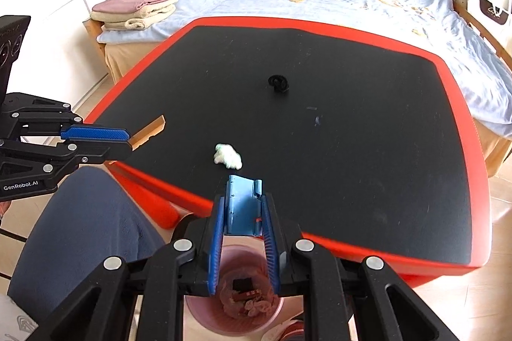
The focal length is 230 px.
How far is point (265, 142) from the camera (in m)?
0.296
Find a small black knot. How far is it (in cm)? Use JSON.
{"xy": [278, 83], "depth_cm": 34.3}
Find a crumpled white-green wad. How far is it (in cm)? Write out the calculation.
Position in the image: (228, 156)
Endpoints: (214, 154), (241, 158)
Span in the image = √((241 - 214)² + (158 - 154)²) = 27 px
True span ≈ 3.2 cm
Depth = focal length × true span / span in the image = 230 × 3.2 / 27 = 27.3 cm
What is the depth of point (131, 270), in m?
0.069
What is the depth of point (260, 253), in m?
0.450
